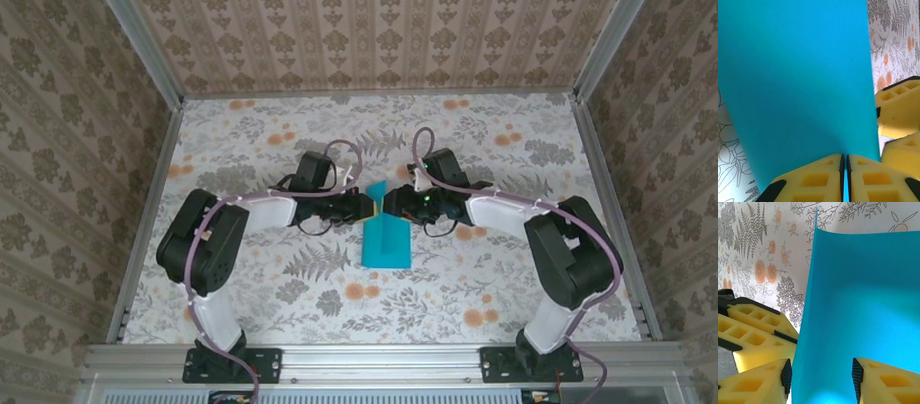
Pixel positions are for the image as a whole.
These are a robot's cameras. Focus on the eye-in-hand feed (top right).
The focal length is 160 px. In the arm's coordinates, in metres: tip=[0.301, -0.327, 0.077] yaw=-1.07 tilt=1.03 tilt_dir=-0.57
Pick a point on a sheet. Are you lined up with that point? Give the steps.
Sheet: at (799, 80)
Going straight down, the gripper lands at: (781, 144)
Offset right in the picture: about -0.023 m (as if seen from straight overhead; perspective puts the point's pixel right of the landing spot)
Offset up in the picture: about 0.045 m
Picture right, in the arm's axes = (cos(yaw), sin(yaw)) = (cos(-1.07), sin(-1.07)) = (0.480, -0.877)
Picture up, in the arm's axes = (-sin(yaw), cos(yaw)) = (0.877, 0.480)
Move = offset right * picture right + offset up * picture up = -0.023 * (0.480, -0.877) + 0.045 * (0.877, 0.480) = (0.028, 0.042) m
New position = tip + move = (0.301, -0.327) + (0.028, 0.042) = (0.329, -0.285) m
Length of the move = sqrt(0.028^2 + 0.042^2) = 0.050 m
Lined up (within 0.02 m)? 0.050 >= 0.02, so no
